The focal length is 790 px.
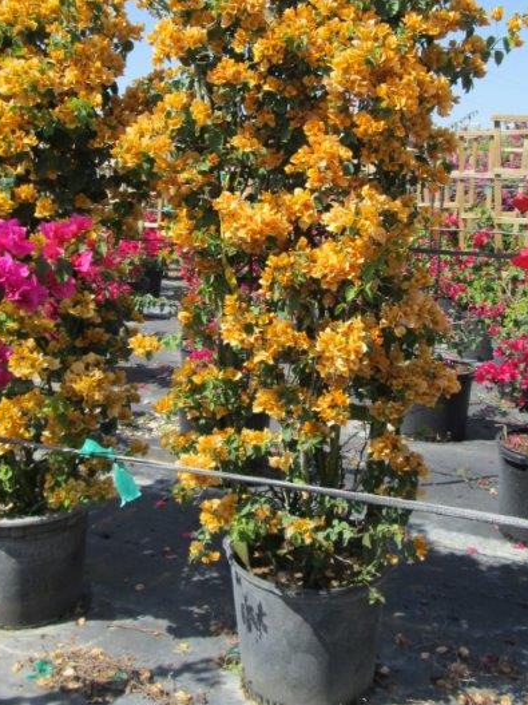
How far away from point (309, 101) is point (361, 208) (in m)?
0.57

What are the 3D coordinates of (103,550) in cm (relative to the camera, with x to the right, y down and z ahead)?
(-83, 103, 420)

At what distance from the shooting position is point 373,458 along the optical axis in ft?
9.50

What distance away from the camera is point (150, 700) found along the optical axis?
299 centimetres

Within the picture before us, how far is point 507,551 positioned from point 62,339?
2612 mm

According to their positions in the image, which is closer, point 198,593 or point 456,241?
point 198,593

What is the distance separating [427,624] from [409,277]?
1.68 m

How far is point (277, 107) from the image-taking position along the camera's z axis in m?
2.69

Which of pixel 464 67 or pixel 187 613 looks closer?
pixel 464 67

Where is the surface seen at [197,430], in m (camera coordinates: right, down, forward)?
(-0.25, 0.29, 3.03)

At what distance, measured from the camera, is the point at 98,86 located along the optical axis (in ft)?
10.2

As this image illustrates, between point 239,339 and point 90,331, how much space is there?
1019 millimetres

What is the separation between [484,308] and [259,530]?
16.2 ft

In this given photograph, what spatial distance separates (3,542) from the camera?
3292 mm

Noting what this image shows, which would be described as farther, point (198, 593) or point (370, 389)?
point (198, 593)

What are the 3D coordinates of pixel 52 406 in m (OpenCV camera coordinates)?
(-0.85, 0.21, 3.21)

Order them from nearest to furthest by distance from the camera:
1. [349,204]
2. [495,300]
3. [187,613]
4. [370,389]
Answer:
1. [349,204]
2. [370,389]
3. [187,613]
4. [495,300]

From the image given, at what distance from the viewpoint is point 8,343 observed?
10.5ft

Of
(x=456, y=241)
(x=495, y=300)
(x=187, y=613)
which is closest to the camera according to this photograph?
(x=187, y=613)

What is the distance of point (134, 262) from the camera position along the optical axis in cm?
880

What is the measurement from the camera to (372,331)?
2.59 meters

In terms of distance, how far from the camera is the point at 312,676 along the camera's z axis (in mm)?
2852

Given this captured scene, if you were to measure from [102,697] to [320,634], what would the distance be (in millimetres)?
863
